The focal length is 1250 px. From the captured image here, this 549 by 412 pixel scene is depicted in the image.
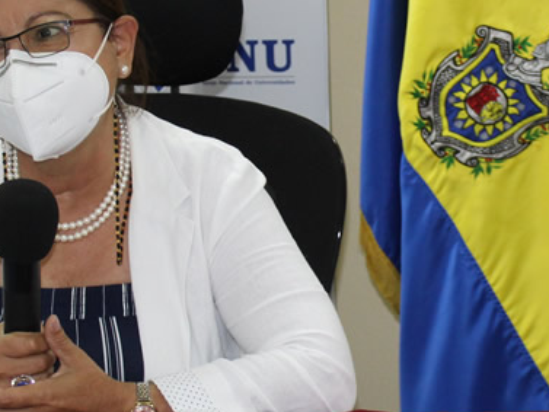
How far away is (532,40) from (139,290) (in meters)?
1.08

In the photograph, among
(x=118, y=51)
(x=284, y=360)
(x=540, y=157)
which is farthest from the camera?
(x=540, y=157)

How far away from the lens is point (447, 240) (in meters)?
2.59

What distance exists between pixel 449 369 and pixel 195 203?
845mm

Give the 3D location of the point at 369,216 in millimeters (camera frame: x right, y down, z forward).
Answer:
(206, 22, 2714)

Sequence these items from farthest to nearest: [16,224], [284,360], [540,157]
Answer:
[540,157] > [284,360] > [16,224]

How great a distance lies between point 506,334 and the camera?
101 inches

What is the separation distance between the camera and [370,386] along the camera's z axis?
359 cm

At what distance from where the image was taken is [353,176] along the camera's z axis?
11.4 ft

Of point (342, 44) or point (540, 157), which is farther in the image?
point (342, 44)

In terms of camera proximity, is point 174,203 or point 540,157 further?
point 540,157

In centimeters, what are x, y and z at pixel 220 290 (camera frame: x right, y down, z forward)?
(-8, 13, 198)

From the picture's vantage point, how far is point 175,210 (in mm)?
1994

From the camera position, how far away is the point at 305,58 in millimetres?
3148

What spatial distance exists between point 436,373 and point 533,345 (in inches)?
8.4

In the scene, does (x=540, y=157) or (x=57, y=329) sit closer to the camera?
(x=57, y=329)

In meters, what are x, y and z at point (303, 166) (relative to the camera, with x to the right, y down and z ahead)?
(0.05, -0.07, 2.16)

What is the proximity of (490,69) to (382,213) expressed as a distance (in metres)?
0.39

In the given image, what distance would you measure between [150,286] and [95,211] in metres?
0.15

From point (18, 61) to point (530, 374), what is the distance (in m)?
1.25

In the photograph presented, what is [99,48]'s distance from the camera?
6.46 ft

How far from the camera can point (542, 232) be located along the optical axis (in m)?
2.58

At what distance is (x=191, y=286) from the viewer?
1.99 m
